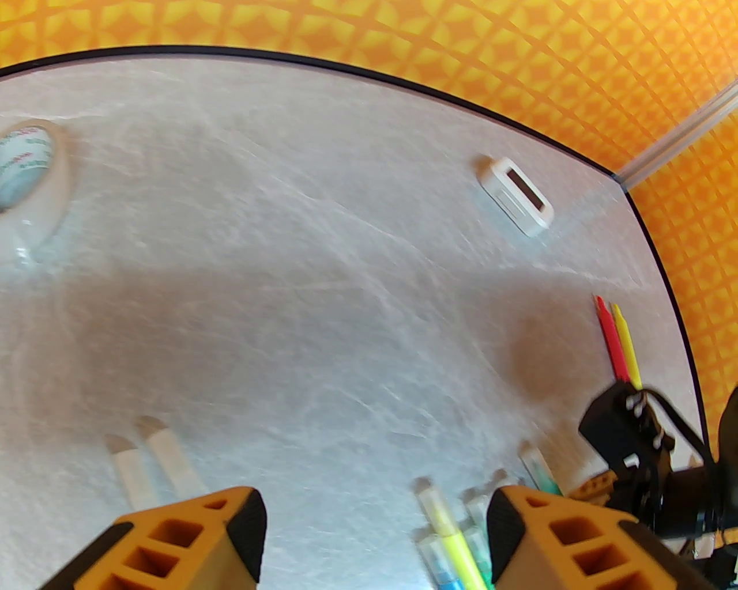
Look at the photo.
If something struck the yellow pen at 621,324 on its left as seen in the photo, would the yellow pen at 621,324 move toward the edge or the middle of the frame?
the edge
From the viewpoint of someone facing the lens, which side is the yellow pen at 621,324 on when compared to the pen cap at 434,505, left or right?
left
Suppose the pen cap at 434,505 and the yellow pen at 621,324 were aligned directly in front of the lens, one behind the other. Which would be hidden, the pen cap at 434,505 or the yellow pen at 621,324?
the yellow pen
